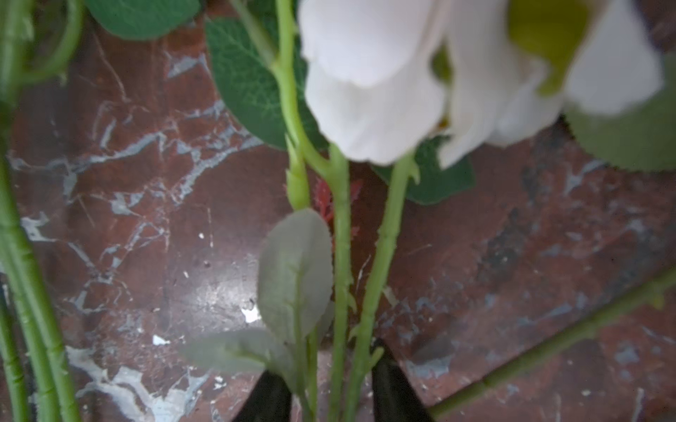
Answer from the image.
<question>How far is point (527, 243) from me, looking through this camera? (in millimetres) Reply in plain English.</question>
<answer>Roughly 85 millimetres from the viewpoint.</answer>
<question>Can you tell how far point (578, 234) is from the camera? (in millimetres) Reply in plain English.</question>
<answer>82 millimetres, roughly.</answer>
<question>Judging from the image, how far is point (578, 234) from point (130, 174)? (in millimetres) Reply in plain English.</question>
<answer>About 168 millimetres apart.</answer>
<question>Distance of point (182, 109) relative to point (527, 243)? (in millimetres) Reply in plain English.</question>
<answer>Roughly 134 millimetres in a straight line.</answer>
